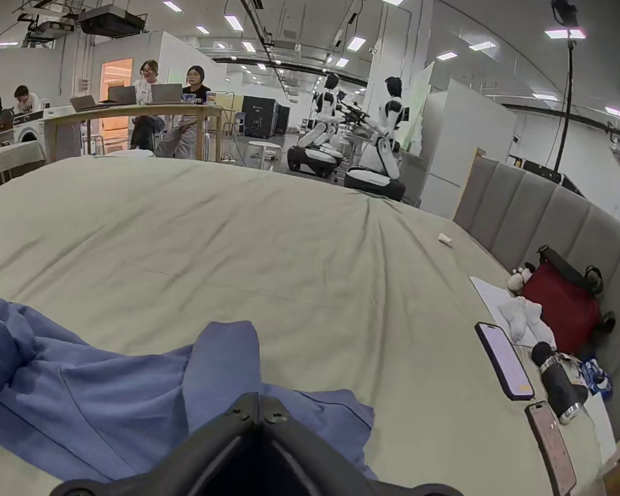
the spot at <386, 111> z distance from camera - 2.58 m
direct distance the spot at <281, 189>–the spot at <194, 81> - 2.20 m
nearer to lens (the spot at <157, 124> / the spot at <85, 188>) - the spot at <85, 188>
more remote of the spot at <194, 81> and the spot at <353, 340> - the spot at <194, 81>
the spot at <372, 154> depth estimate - 3.51 m
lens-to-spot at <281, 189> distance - 0.81 m
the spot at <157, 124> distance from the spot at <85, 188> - 2.32 m
